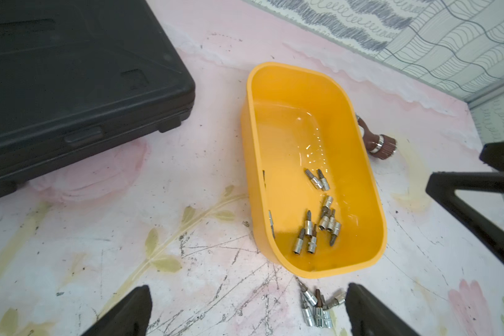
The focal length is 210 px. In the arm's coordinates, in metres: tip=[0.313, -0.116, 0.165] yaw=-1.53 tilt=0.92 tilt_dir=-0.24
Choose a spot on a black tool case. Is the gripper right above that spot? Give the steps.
Black tool case: pixel (74, 79)
Spot straight below the gripper: (201, 284)
Offset right in the image ≈ -0.131 m
Offset up in the image ≈ 0.152 m
Image right, in the arm's axes = (cos(yaw), sin(yaw)) = (cos(-1.53), sin(-1.53)) = (0.041, -0.999)
Image up, in the arm's axes = (-sin(yaw), cos(yaw)) = (0.999, 0.041)
Move = offset right × image right + offset up × image up = -0.131 × (0.041, -0.999) + 0.152 × (0.999, 0.041) = (0.146, 0.137) m
Target = tip + move = (0.313, -0.116) + (0.146, 0.137) = (0.459, 0.021) m
Length of the move = √(0.146² + 0.137²) = 0.200 m
Lined up (within 0.02 m)? 0.200 ≥ 0.02, so no
